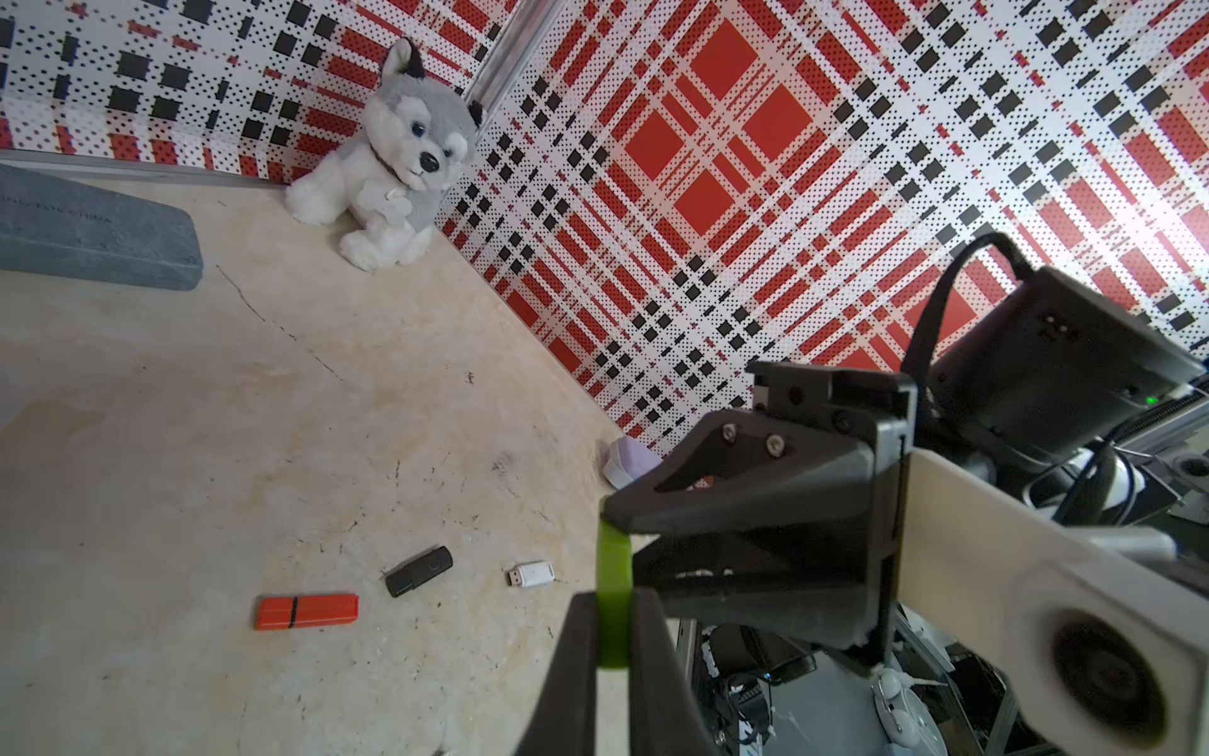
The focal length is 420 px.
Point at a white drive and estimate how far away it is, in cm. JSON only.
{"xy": [531, 576], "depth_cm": 42.2}
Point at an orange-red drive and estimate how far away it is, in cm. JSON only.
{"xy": [307, 611], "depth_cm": 27.9}
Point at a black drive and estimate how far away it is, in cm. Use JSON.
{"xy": [419, 571], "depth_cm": 34.6}
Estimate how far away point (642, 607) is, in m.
0.087
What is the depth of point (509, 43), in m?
0.657
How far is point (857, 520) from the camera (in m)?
0.137
